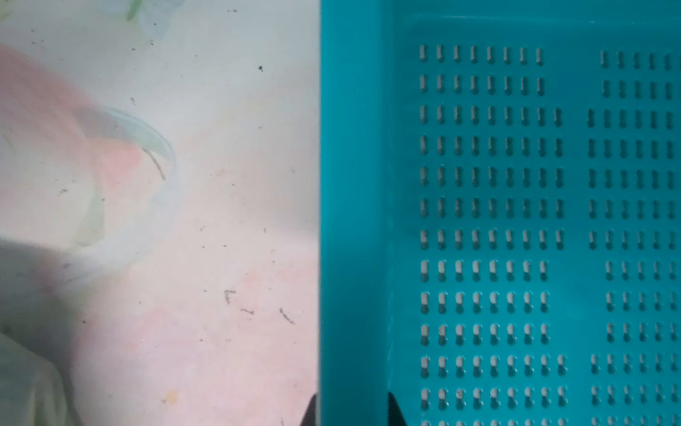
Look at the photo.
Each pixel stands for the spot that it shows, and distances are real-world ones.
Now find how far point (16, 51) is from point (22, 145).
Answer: 1.8 inches
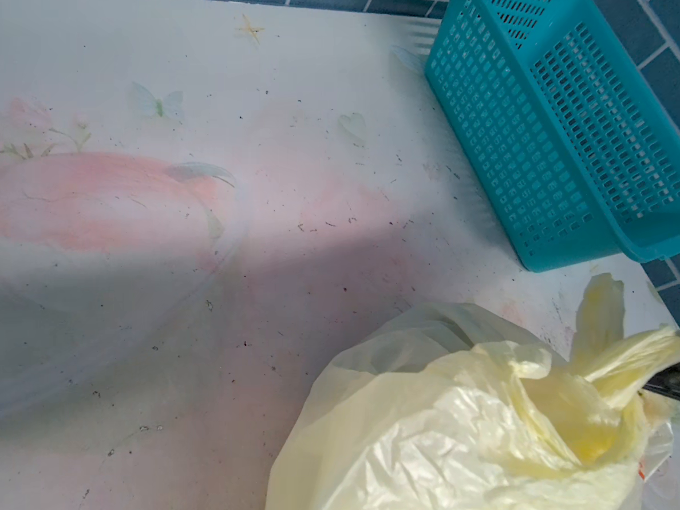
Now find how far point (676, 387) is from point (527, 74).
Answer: 13.3 inches
